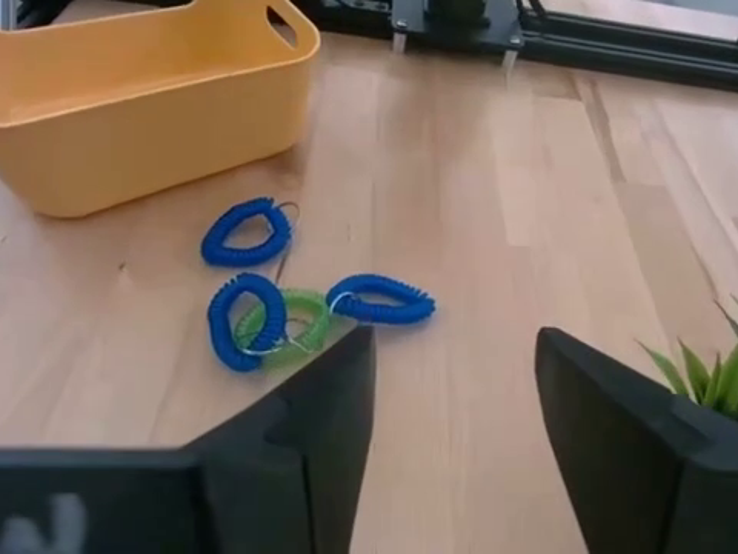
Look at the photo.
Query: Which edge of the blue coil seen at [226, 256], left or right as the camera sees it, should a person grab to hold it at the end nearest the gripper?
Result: right
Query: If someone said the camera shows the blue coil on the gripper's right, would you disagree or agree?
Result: disagree
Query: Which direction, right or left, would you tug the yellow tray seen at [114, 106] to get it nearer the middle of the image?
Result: right
